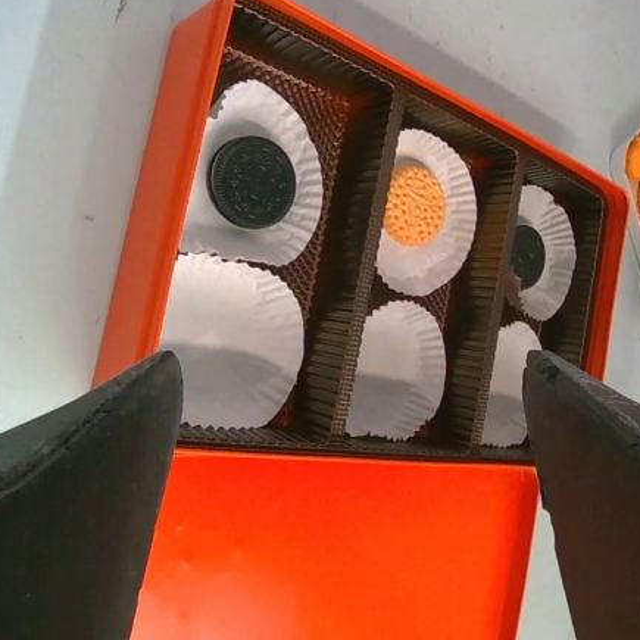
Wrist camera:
**In the camera image, the pleated white paper liner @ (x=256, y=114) is absent from which side of the golden cookie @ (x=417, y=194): left or right?
(A) right (B) left**
(A)

**If the pleated white paper liner slides right in the image, does the sideways gap between it and the golden cookie get smaller?
(A) yes (B) no**
(A)

